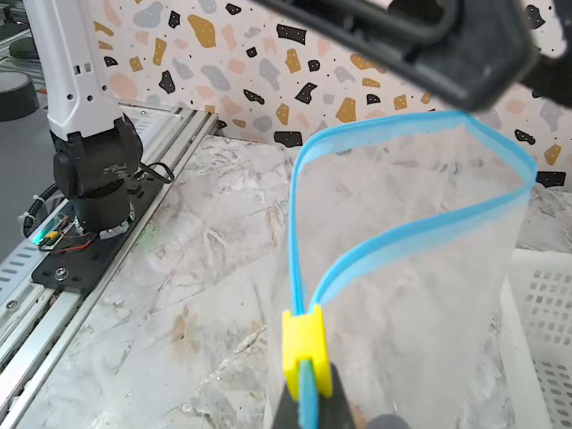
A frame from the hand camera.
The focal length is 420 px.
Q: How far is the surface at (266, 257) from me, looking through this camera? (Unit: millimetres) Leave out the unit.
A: 546
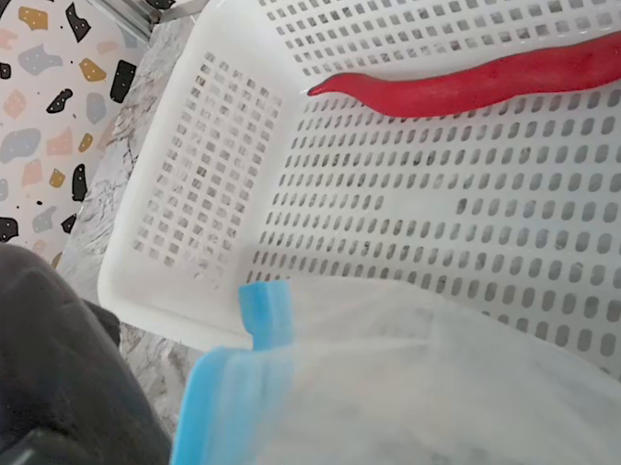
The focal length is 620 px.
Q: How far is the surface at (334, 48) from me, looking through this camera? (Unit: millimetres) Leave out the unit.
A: 488
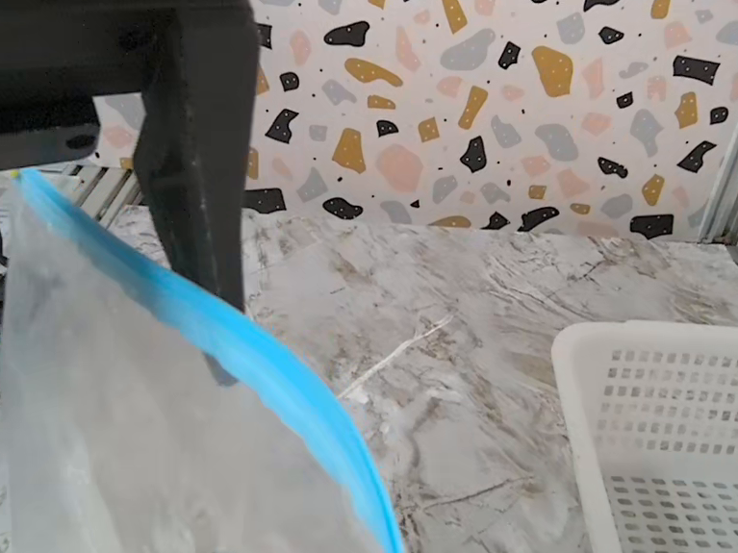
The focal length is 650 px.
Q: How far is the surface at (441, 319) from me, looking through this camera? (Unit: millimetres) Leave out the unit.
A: 618
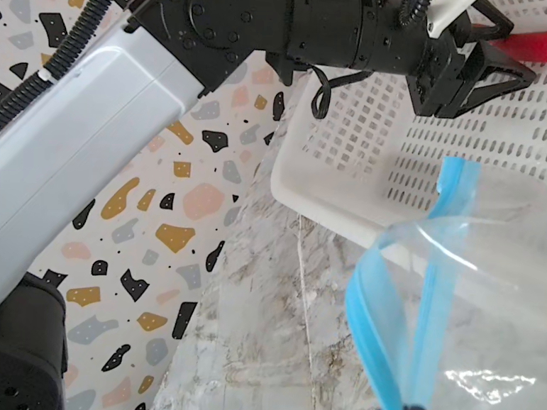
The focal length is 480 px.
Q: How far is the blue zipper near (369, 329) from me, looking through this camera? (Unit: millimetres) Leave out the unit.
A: 117
